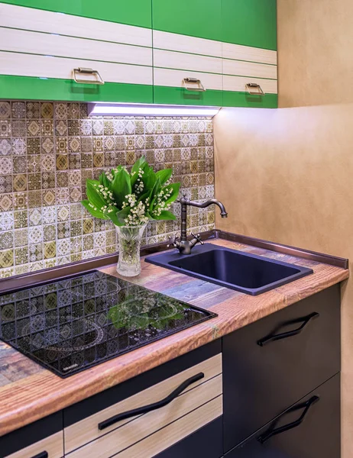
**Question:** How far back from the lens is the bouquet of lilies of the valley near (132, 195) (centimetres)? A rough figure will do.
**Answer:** 199 cm

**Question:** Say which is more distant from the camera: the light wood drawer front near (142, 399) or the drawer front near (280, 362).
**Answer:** The drawer front

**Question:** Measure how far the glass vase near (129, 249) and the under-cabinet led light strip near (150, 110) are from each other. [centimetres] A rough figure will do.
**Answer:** 40 cm

